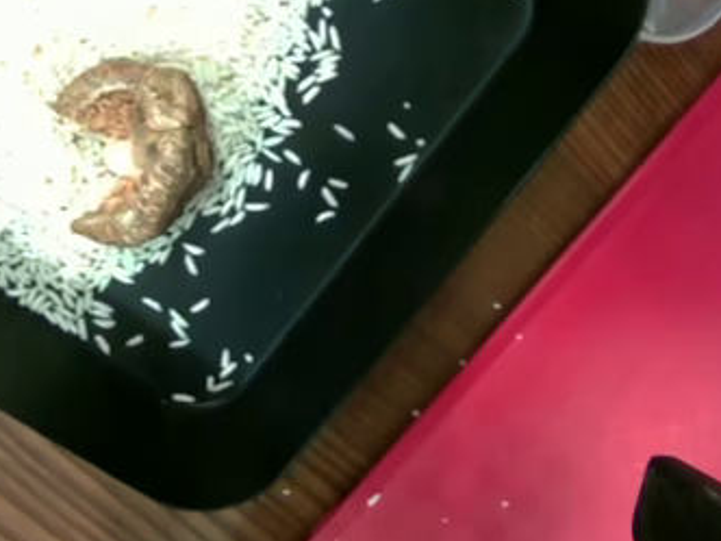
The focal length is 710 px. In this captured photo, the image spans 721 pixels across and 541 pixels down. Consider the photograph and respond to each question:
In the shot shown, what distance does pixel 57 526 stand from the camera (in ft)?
0.731

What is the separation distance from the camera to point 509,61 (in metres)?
0.210

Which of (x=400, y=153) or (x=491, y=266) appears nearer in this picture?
(x=400, y=153)

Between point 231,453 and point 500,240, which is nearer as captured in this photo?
point 231,453

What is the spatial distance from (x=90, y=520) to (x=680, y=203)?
22.0 cm

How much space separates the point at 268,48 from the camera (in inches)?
7.62

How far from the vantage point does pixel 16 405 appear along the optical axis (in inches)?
6.84

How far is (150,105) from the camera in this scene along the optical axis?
16.8 cm

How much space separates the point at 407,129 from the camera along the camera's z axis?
21.0 cm

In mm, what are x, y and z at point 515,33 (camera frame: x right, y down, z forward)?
(45, -70, 210)

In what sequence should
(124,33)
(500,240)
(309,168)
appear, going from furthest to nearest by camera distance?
1. (500,240)
2. (309,168)
3. (124,33)

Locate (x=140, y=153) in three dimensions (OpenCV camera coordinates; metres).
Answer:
(-0.055, -0.029, 0.171)

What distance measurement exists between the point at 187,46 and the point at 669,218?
164 millimetres

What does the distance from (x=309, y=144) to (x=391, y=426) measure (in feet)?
0.326

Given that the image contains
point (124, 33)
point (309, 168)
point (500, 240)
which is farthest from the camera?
point (500, 240)

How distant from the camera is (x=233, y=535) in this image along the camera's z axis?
0.238 meters

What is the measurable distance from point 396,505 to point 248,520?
0.167 feet

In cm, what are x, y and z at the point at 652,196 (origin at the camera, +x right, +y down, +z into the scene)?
(9.4, -2.4, 23.7)

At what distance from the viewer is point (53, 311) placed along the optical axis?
20.0 cm

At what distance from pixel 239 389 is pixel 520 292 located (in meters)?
0.097

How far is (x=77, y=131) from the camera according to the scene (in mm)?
185

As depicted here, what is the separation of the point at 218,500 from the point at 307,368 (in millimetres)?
44
